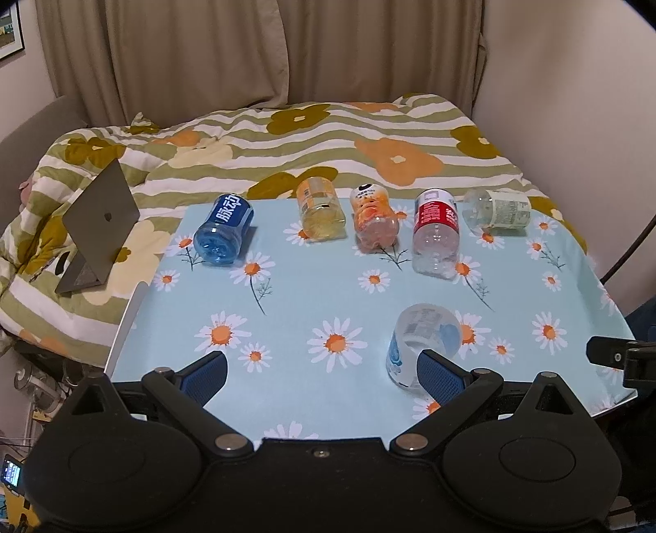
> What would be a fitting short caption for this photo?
Robot gripper facing a table of plastic containers
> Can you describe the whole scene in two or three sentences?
A black gripper reaches toward a table with a light blue, daisy-patterned cover holding several clear and coloured plastic containers. Behind it is a bed with a striped, flowery cover, and a grey laptop stands open to the left. Brown curtains hang at the back.
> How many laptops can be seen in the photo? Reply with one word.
One
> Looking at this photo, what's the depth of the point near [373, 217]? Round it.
38 centimetres
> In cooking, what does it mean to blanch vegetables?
Boil briefly, then cool in ice water
